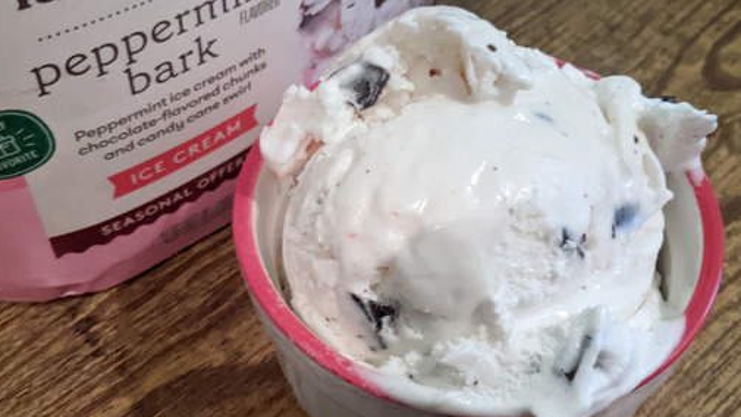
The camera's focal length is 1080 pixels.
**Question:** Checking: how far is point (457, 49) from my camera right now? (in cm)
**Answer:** 22.7 centimeters.

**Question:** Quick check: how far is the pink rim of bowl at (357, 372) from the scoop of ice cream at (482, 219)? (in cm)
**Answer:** 3.7 centimeters.

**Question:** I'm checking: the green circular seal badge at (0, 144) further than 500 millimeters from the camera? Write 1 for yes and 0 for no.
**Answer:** 0

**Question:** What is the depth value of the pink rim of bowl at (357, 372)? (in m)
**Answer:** 0.201 meters.

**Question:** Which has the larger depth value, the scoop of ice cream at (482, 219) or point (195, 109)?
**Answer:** Point (195, 109).

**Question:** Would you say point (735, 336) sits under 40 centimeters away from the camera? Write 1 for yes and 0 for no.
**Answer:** 1

